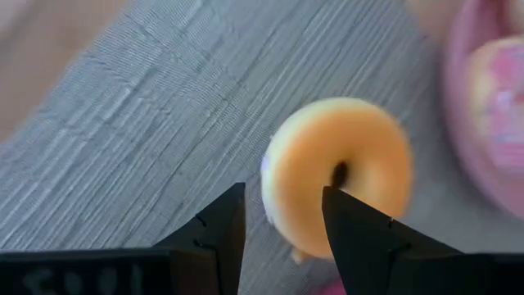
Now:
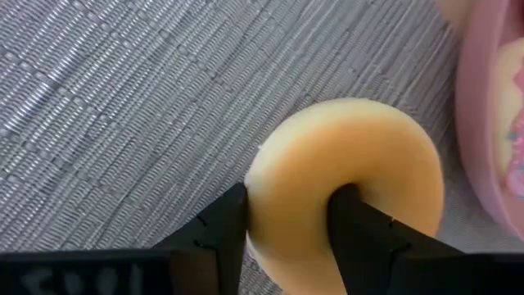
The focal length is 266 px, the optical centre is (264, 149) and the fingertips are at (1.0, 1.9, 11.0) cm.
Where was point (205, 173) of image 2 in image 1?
[233, 152]
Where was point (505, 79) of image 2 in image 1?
[479, 69]
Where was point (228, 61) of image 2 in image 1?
[249, 70]
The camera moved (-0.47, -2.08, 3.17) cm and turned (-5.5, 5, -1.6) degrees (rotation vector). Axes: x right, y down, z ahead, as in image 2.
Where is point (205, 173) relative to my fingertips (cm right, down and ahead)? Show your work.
Match in image 1: (233, 152)
Lens distortion: small
With the camera's turn undone = (233, 152) rotated by (5.5, -5, 1.6) degrees = (209, 125)
Disparity in y = 125 - 173 = -48 px
Pixels from centre = 125 - 149 = -24 px
Depth = (focal length * move down - pixels from centre * move ahead) / disparity = (266 * (-2.08) - (-24) * 3.17) / (-48) = (-553.28 - (-76.08)) / (-48) = -477.2 / (-48) = 9.9 cm
Right of the camera = (x - centre x) * depth / focal length = (205 - 264) * 9.9 / 266 = -2.2 cm
Down from the camera = (y - centre y) * depth / focal length = (173 - 149) * 9.9 / 266 = 0.9 cm
Offset = (right, down, depth) - fingertips = (-2.2, 0.9, 9.9) - (1.0, 1.9, 11.0) = (-3.2, -1.0, -1.1) cm
Is that point where the fingertips would close? maybe
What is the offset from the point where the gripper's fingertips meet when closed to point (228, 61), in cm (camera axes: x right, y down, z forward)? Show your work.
Match in image 1: (249, 70)
Lens distortion: small
With the camera's turn undone = (249, 70) rotated by (5.5, -5, 1.6) degrees = (227, 40)
Disparity in y = 40 - 61 = -21 px
Pixels from centre = 40 - 149 = -109 px
Depth = (focal length * move down - pixels from centre * move ahead) / disparity = (266 * (-2.08) - (-109) * 3.17) / (-21) = (-553.28 - (-345.53)) / (-21) = -207.75 / (-21) = 9.9 cm
Right of the camera = (x - centre x) * depth / focal length = (228 - 264) * 9.9 / 266 = -1.3 cm
Down from the camera = (y - centre y) * depth / focal length = (61 - 149) * 9.9 / 266 = -3.3 cm
Offset = (right, down, depth) - fingertips = (-1.3, -3.3, 9.9) - (1.0, 1.9, 11.0) = (-2.3, -5.2, -1.1) cm
Is that point where the fingertips would close? no
